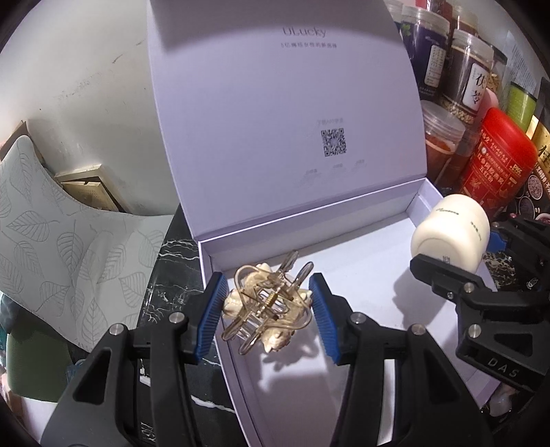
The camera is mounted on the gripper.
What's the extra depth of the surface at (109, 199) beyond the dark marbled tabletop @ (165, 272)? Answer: Around 392 millimeters.
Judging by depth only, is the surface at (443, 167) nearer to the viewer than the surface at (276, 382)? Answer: No.
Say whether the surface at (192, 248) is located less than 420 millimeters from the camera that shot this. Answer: Yes.
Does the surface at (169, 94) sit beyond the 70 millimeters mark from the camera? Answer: Yes.
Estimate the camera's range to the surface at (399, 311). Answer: Around 150 millimeters.
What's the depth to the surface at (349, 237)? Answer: Around 197 millimeters.
